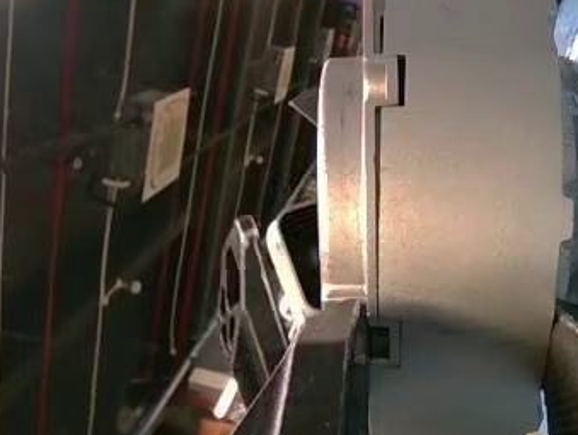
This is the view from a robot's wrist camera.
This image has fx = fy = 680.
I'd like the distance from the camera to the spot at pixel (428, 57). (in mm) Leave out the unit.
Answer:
92
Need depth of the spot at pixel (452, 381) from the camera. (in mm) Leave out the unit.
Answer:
91
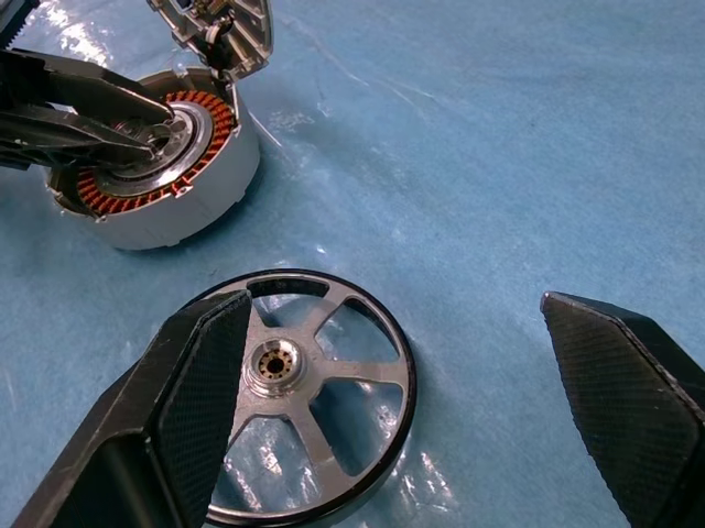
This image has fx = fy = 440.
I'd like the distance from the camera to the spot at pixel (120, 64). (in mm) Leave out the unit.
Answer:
290
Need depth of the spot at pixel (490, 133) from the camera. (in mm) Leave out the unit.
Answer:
193
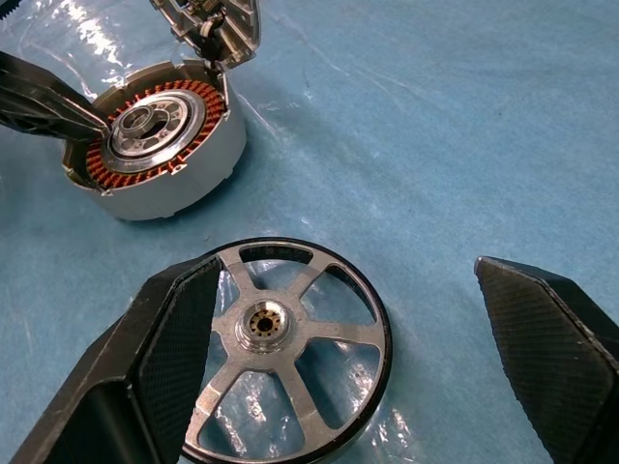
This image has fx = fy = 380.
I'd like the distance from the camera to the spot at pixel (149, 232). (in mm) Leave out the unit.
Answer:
190
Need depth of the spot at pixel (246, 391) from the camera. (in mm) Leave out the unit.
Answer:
137
